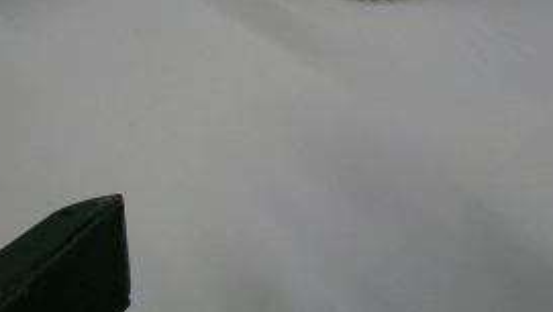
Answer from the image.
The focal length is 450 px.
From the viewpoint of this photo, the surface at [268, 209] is 17.0 centimetres away.
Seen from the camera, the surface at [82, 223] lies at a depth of 7.2 centimetres.
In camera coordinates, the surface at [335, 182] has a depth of 17.2 centimetres.
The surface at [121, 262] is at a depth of 8.1 centimetres.
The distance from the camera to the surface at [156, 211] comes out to 17.9 centimetres.
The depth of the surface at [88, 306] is 7.0 centimetres.
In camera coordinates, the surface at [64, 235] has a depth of 6.8 centimetres.
